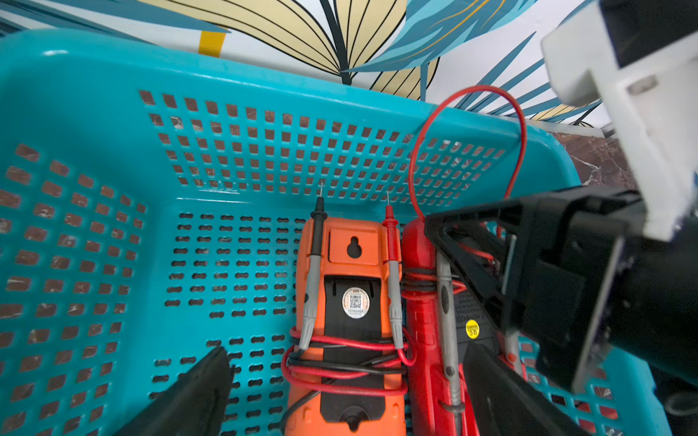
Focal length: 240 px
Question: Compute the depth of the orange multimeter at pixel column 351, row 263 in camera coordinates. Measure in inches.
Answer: 7 inches

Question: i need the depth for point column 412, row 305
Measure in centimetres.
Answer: 19 centimetres

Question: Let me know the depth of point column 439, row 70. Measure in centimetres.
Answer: 30 centimetres

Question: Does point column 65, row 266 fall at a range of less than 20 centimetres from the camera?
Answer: yes

